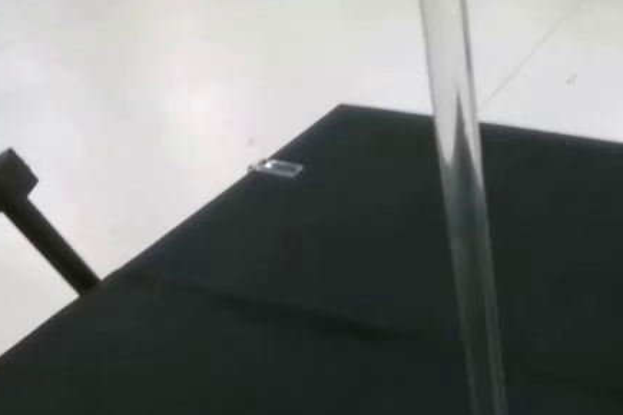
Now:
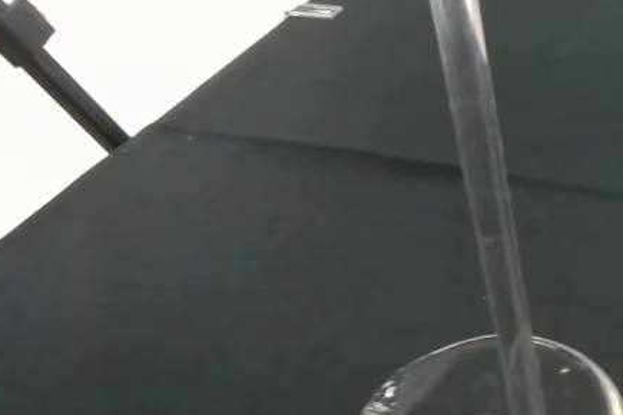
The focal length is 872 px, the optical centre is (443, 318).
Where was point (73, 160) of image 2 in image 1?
[42, 299]
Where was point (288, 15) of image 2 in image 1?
[252, 169]
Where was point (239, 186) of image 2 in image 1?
[205, 339]
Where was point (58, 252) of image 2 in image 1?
[29, 395]
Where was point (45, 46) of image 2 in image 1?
[28, 195]
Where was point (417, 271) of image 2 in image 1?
out of view
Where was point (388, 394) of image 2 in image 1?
out of view
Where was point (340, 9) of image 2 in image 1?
[301, 168]
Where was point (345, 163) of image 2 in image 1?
[304, 323]
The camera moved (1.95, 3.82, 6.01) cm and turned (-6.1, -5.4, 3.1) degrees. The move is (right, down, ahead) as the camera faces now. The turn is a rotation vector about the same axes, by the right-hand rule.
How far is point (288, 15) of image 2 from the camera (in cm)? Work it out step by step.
Match in image 1: (252, 169)
Lens distortion: small
With the camera's turn undone = (252, 169) rotated by (6.1, 5.4, -3.1) degrees = (323, 83)
Disparity in y = 83 - 15 = 68 px
Pixels from centre = 83 - 318 = -235 px
Depth = (focal length * move down - pixels from centre * move ahead) / disparity = (872 * 3.82 - (-235) * 6.01) / 68 = (3331.04 - (-1412.35)) / 68 = 4743.39 / 68 = 69.8 cm
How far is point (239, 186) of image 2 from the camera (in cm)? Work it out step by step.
Match in image 1: (205, 339)
Lens distortion: small
With the camera's turn undone = (205, 339) rotated by (6.1, 5.4, -3.1) degrees = (290, 257)
Disparity in y = 257 - 186 = 71 px
Pixels from centre = 257 - 318 = -61 px
Depth = (focal length * move down - pixels from centre * move ahead) / disparity = (872 * 3.82 - (-61) * 6.01) / 71 = (3331.04 - (-366.61)) / 71 = 3697.65 / 71 = 52.1 cm
